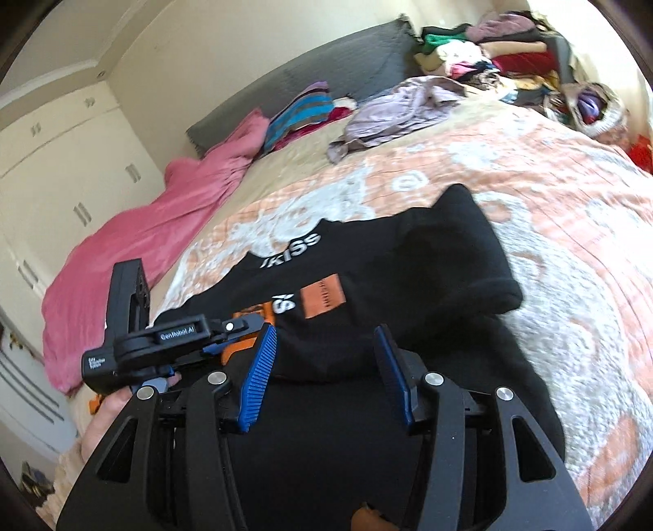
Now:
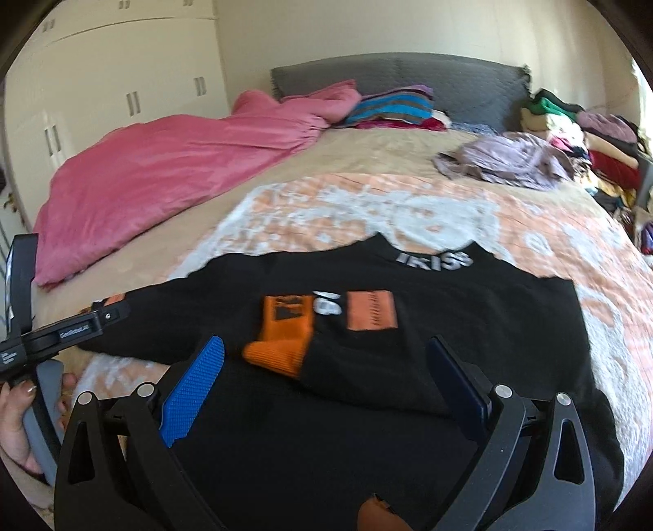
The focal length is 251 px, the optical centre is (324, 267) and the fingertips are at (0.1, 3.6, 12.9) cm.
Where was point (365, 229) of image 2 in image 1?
[251, 250]
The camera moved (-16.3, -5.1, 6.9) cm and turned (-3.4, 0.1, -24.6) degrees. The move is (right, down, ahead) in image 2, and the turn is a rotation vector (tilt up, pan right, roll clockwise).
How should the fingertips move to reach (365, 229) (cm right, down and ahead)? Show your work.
Match in image 1: (251, 250)
Lens distortion: small
Without the rotation = (251, 250) rotated by (3.4, -0.1, 24.6) degrees = (267, 206)
Disparity in x = 267 − 365 = -98 px
Pixels from centre = 267 − 324 = -57 px
Depth = (focal length × move right − pixels from centre × move ahead) ÷ disparity = (251 × (-16.3) − (-57) × 6.9) ÷ (-98) = (-4091.3 − (-393.3)) ÷ (-98) = -3698 ÷ (-98) = 37.7 cm
Right of the camera = (x − centre x) × depth ÷ focal length = (365 − 324) × 37.7 ÷ 251 = 6.2 cm
Down from the camera = (y − centre y) × depth ÷ focal length = (229 − 267) × 37.7 ÷ 251 = -5.7 cm
From the fingertips = (right, down, depth) − fingertips = (6.2, -5.7, 37.7) − (0.1, 3.6, 12.9) = (6.1, -9.3, 24.8) cm
Between the fingers? no
